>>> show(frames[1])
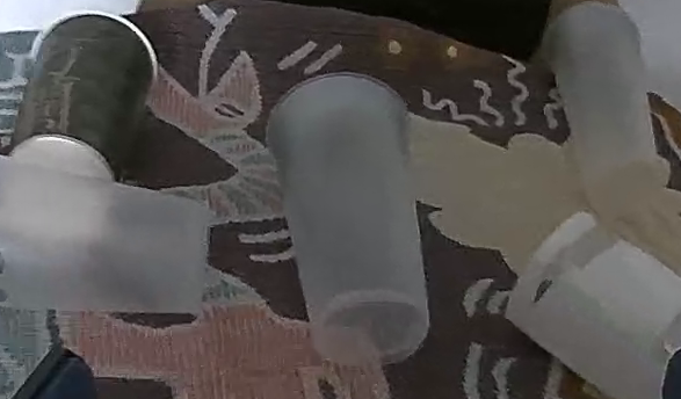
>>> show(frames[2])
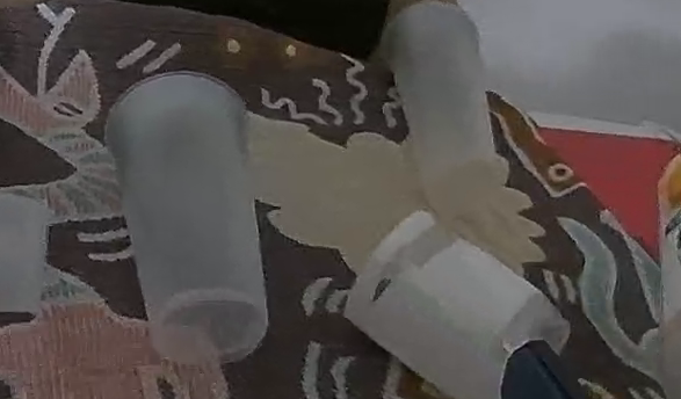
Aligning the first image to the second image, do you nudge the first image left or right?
left
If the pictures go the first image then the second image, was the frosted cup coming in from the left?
no
